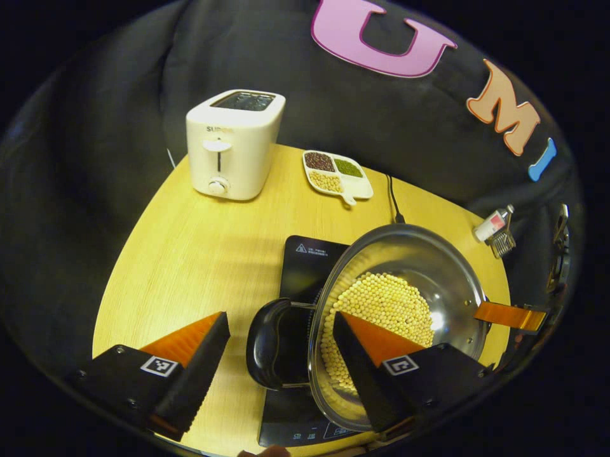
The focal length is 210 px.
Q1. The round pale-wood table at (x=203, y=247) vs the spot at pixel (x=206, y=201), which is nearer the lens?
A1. It looks like the round pale-wood table at (x=203, y=247) is nearer.

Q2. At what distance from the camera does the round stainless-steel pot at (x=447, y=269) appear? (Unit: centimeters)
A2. About 21.5 cm.

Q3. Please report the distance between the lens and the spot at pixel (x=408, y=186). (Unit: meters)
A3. It's 0.512 m away.

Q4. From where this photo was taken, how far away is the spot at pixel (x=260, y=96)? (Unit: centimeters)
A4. About 30.0 cm from the camera.

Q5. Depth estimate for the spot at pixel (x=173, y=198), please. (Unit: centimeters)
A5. I'd estimate 27.2 cm.

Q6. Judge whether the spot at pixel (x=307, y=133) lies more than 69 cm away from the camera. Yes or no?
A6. no

